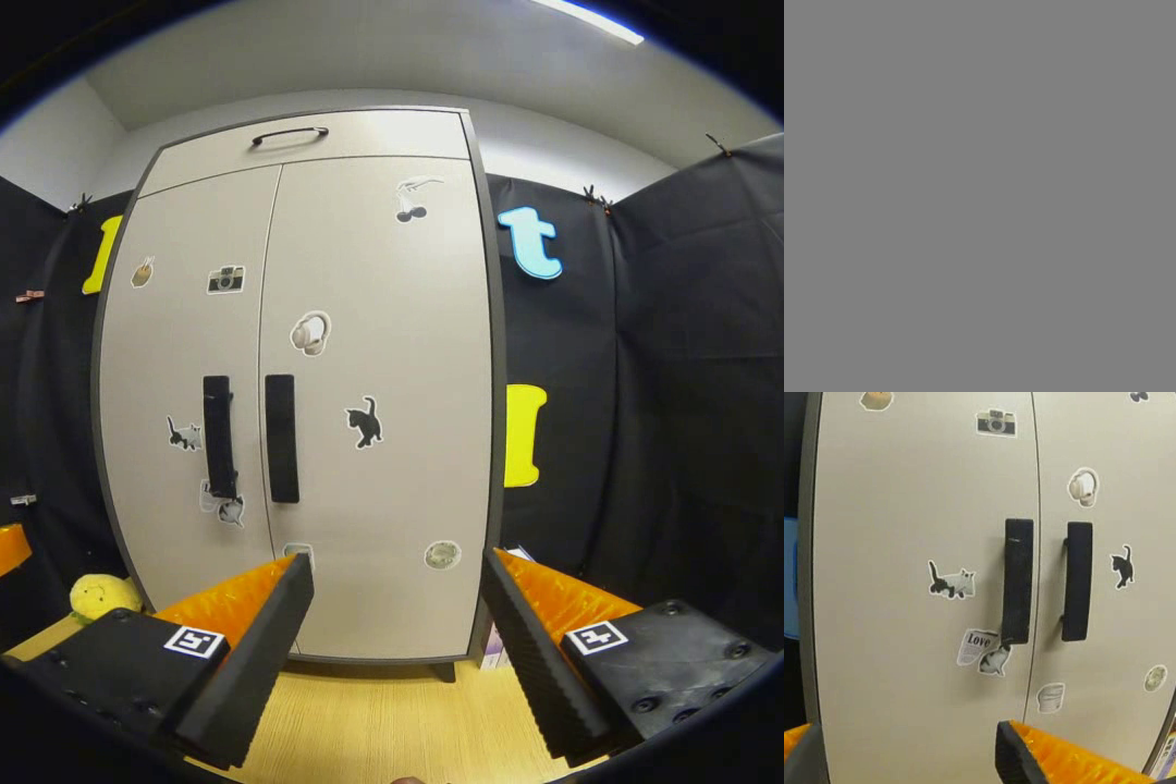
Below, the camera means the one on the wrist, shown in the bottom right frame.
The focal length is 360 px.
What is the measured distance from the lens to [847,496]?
0.341m

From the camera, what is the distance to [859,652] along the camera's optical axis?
0.371 metres

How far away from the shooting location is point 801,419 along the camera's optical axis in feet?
2.053

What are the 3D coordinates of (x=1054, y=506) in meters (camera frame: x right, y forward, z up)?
(0.088, 0.394, 0.103)

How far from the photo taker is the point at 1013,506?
0.382m

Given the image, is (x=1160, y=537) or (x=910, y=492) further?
(x=1160, y=537)

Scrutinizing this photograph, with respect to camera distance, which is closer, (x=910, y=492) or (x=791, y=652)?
(x=910, y=492)

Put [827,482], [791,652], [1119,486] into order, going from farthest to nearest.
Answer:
[791,652] → [1119,486] → [827,482]

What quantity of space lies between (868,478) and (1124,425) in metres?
0.343

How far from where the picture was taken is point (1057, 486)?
39.2 centimetres

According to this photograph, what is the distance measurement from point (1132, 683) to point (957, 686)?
0.247 m

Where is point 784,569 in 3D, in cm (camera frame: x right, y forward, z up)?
(-40.3, 66.0, 3.8)

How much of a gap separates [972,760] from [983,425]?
0.476m

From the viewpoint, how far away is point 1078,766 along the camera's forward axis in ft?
0.366

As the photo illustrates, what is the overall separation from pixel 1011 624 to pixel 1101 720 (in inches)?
9.52

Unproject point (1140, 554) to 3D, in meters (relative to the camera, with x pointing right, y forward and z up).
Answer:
(0.209, 0.430, 0.044)

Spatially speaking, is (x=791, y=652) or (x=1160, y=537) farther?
(x=791, y=652)

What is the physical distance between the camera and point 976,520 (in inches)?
14.78

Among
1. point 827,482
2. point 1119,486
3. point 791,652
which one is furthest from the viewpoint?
point 791,652

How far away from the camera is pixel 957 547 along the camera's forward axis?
0.375m

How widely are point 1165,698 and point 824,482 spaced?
1.877 feet

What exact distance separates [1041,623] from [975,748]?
203 mm

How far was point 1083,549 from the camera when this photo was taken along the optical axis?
1.193ft
